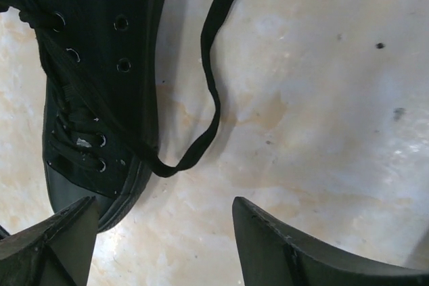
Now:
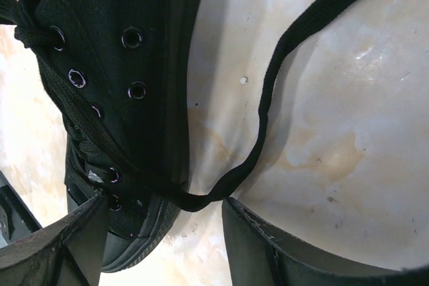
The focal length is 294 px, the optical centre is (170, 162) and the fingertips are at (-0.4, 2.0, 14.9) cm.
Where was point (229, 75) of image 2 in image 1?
[190, 57]
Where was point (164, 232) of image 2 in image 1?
[140, 192]
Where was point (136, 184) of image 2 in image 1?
[120, 144]
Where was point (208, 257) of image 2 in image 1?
[176, 210]
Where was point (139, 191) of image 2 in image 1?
[123, 151]
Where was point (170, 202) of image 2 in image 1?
[146, 165]
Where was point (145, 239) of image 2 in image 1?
[126, 197]
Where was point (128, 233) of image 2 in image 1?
[113, 191]
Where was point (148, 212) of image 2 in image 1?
[129, 171]
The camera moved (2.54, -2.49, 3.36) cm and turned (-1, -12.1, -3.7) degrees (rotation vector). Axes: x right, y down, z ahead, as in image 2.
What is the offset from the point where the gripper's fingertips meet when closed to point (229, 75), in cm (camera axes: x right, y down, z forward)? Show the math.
Same point in image 1: (190, 57)
Lens distortion: small
Without the rotation = (190, 57) rotated by (1, 12.1, 3.7) degrees = (262, 50)
Shift in x = 262 − 229 = 33 px
Pixels from centre = 262 − 170 = 92 px
Depth = (focal length × move right − pixels from centre × move ahead) ÷ shift = (294 × 2.54 − 92 × 3.36) ÷ 33 = (746.76 − 309.12) ÷ 33 = 437.64 ÷ 33 = 13.3 cm
Right of the camera = (x − centre x) × depth ÷ focal length = (229 − 170) × 13.3 ÷ 294 = 2.7 cm
Down from the camera = (y − centre y) × depth ÷ focal length = (75 − 162) × 13.3 ÷ 294 = -3.9 cm
From the fingertips = (right, down, depth) − fingertips = (2.7, -3.9, 13.3) − (-0.4, 2.0, 14.9) = (3.1, -5.9, -1.6) cm
Between the fingers? no
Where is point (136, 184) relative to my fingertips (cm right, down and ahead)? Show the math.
Same point in image 1: (120, 144)
Lens distortion: small
Without the rotation = (120, 144) rotated by (1, 12.1, 3.7) degrees = (184, 138)
Shift in x = 184 − 136 = 48 px
Pixels from centre = 184 − 170 = 14 px
Depth = (focal length × move right − pixels from centre × move ahead) ÷ shift = (294 × 2.54 − 14 × 3.36) ÷ 48 = (746.76 − 47.04) ÷ 48 = 699.72 ÷ 48 = 14.6 cm
Right of the camera = (x − centre x) × depth ÷ focal length = (136 − 170) × 14.6 ÷ 294 = -1.7 cm
Down from the camera = (y − centre y) × depth ÷ focal length = (184 − 162) × 14.6 ÷ 294 = 1.1 cm
From the fingertips = (right, down, depth) − fingertips = (-1.7, 1.1, 14.6) − (-0.4, 2.0, 14.9) = (-1.3, -0.9, -0.3) cm
Between the fingers? maybe
